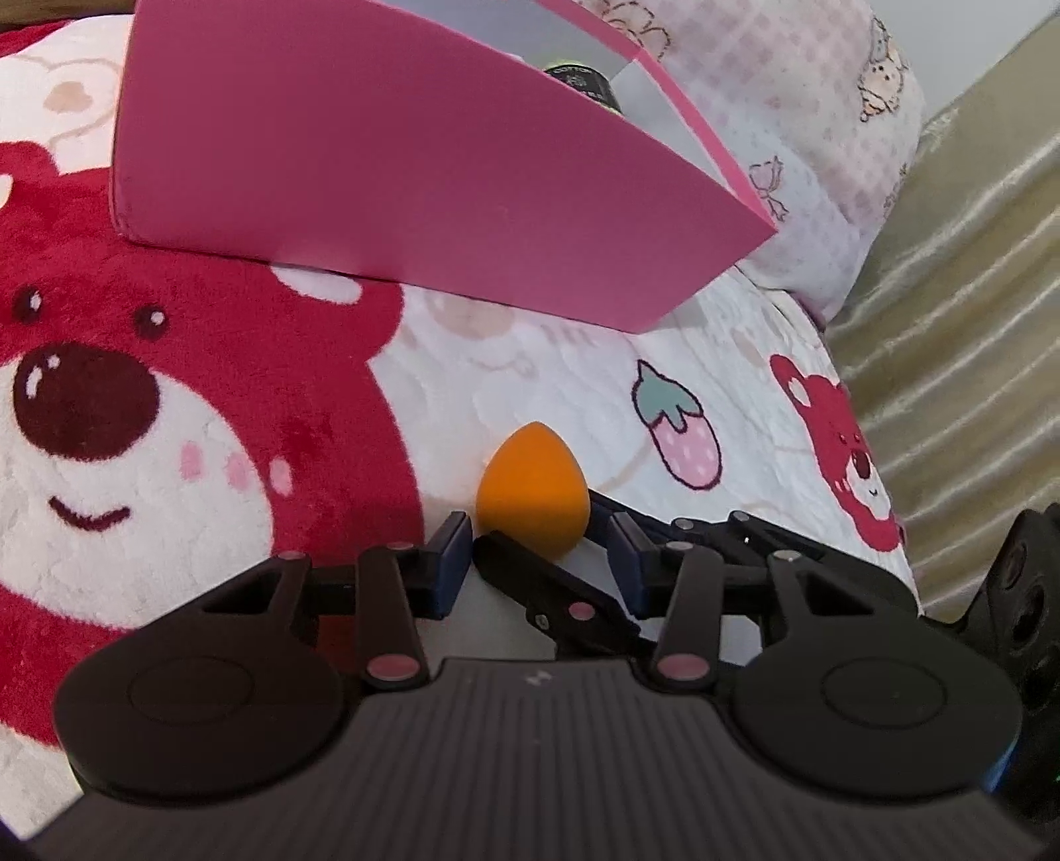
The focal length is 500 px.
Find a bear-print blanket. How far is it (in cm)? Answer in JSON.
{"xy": [200, 416], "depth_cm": 12.5}
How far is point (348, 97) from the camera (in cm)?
11.4
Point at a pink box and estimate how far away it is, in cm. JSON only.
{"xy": [370, 138], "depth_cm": 13.1}
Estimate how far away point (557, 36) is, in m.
0.28
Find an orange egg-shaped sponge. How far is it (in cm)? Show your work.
Position in the image: (531, 489)
Endpoints: (487, 467), (589, 509)
Size in the image = √((589 - 487)² + (509 - 467)²) = 110 px
True size ≈ 3.8 cm
Distance from the camera = focal length · true size / size in the image = 500 · 3.8 / 110 = 17.3 cm
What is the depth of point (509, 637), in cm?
15.2
